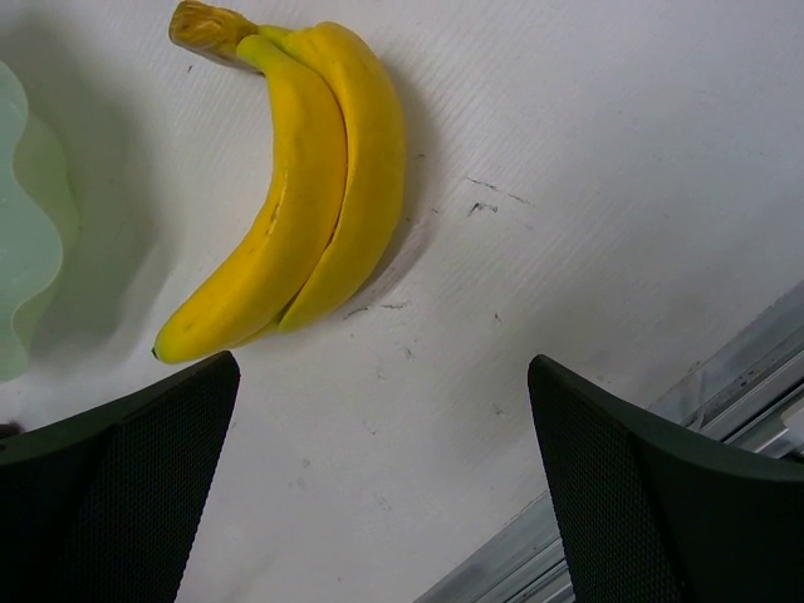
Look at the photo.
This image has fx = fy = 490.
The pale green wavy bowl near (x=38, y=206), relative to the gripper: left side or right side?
Left, that's it.
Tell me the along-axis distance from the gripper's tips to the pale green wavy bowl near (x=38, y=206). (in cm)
Looks like 10.2 cm.
